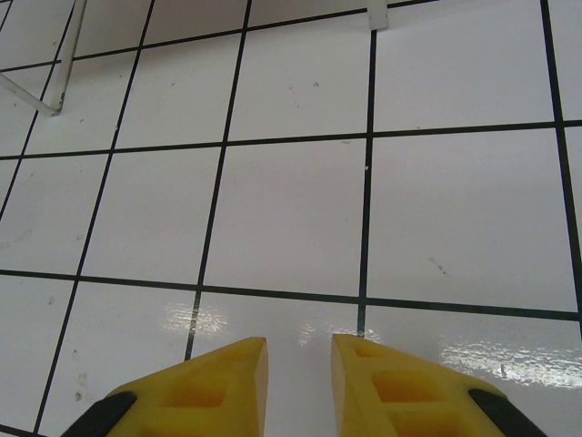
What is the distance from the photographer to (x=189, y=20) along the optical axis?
0.992ft

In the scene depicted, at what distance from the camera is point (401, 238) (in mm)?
197

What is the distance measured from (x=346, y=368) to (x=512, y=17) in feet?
0.806

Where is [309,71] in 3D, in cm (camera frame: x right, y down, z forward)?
(1.3, -10.5, 24.9)

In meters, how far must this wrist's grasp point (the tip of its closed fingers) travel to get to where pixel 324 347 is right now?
0.105

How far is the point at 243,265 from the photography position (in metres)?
0.220

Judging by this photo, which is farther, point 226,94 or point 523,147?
point 226,94

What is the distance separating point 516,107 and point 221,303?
203 mm

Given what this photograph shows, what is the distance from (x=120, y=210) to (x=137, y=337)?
0.093 meters

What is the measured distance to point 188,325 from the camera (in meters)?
0.218

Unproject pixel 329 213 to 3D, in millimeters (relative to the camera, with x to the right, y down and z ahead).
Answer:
(23, -5, 213)

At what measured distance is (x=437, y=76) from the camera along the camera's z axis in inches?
8.65

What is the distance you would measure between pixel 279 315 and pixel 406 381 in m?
0.139

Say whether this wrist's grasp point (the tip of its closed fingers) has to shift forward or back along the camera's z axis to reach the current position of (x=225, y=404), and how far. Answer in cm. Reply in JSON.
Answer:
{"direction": "back", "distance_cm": 3.3}

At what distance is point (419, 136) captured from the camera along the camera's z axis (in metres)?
0.211

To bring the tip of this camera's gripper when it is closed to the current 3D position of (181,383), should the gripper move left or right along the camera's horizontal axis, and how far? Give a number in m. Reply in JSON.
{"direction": "left", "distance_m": 0.023}

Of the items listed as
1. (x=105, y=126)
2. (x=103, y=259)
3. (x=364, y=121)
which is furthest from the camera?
(x=105, y=126)

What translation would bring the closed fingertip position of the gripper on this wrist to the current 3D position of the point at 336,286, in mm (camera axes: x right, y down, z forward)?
(23, 1, 106)

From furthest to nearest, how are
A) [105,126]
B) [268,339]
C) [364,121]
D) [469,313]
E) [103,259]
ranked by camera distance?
[105,126]
[103,259]
[364,121]
[268,339]
[469,313]

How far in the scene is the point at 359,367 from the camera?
0.233 feet

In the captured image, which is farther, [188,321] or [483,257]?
[188,321]

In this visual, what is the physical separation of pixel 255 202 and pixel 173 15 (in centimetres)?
20.2

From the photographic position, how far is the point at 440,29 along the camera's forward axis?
0.229 metres

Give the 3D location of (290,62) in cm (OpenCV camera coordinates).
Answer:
(0.0, -11.5, 25.7)

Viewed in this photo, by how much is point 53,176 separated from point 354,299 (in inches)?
10.35

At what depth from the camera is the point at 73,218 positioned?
273mm
